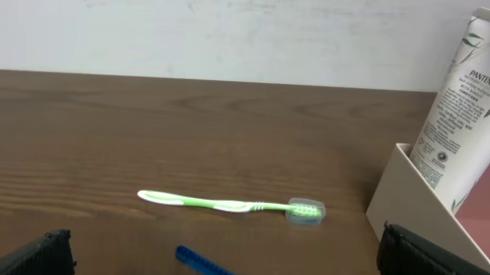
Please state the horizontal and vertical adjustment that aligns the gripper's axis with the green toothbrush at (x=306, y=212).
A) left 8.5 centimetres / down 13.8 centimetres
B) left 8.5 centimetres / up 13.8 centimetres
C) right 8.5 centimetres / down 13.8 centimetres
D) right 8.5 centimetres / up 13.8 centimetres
C)

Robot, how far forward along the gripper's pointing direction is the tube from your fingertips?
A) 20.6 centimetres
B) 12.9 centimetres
B)

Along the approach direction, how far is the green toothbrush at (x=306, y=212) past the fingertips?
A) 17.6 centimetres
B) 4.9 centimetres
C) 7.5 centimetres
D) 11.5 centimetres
A)

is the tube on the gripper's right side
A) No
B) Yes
B)

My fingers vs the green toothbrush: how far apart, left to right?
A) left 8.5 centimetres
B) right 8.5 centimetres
B)

